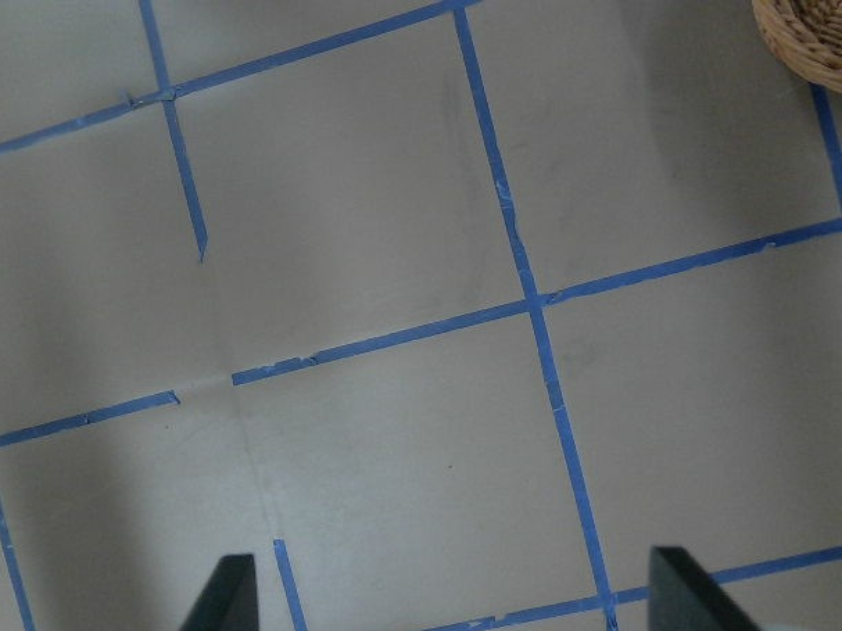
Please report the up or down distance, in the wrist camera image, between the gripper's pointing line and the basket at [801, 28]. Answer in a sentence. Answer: The TCP, moving up or down in the tool frame to center on the basket at [801, 28], needs to go 8.7 inches up.
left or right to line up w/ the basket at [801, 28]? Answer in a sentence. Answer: The lateral correction needed for the basket at [801, 28] is to the right.
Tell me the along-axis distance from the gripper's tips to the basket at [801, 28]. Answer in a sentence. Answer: The approach-axis offset between the TCP and the basket at [801, 28] is 10.5 inches.
